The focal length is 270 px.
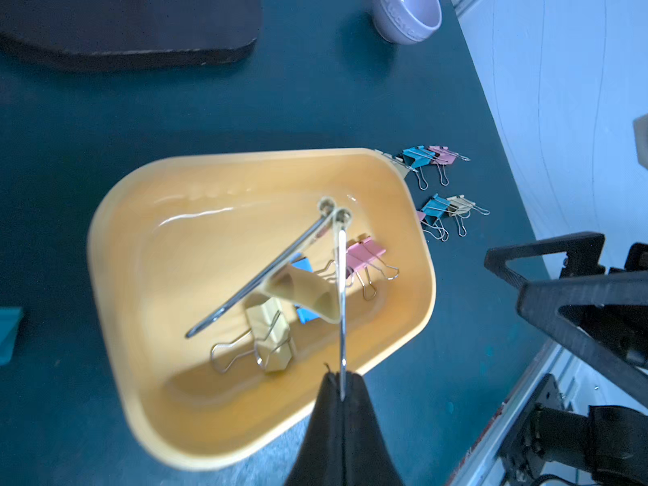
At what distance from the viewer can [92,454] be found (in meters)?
0.173

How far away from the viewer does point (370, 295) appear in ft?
0.955

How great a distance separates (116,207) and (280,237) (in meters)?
0.124

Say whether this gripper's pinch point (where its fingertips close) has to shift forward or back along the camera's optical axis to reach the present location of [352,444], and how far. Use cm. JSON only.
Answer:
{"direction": "back", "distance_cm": 3.2}

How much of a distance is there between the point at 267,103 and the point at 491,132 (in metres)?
0.480

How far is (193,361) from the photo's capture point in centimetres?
20.1

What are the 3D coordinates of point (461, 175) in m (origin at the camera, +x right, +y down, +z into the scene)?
(0.233, -0.108, 0.438)

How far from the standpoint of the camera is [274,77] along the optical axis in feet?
0.943

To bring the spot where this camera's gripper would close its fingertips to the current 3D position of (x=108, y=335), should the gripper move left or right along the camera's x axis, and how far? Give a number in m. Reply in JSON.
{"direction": "left", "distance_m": 0.107}

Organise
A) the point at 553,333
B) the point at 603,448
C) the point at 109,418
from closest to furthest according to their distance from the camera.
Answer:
the point at 553,333, the point at 109,418, the point at 603,448

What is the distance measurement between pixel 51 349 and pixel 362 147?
12.23 inches

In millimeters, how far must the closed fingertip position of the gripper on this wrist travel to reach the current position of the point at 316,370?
133

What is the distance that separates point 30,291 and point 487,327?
1.568 ft

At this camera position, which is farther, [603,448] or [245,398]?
[603,448]

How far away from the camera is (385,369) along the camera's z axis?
287 millimetres

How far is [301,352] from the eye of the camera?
0.787 ft

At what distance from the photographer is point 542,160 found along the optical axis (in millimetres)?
524

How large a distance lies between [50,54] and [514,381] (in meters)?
0.604

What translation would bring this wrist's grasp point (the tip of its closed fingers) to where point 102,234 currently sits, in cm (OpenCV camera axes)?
(-11.6, -5.2, 4.6)

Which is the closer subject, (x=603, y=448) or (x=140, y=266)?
(x=140, y=266)

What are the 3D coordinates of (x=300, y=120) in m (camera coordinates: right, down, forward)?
(-0.024, -0.125, 0.294)

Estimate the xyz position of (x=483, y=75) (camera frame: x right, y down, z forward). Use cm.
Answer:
(35.6, -34.9, 56.7)

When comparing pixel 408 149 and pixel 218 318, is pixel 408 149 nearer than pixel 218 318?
No

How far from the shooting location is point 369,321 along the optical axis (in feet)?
0.903

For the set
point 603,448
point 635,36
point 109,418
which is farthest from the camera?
point 635,36

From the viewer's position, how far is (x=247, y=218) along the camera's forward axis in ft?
0.783

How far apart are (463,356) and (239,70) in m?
0.411
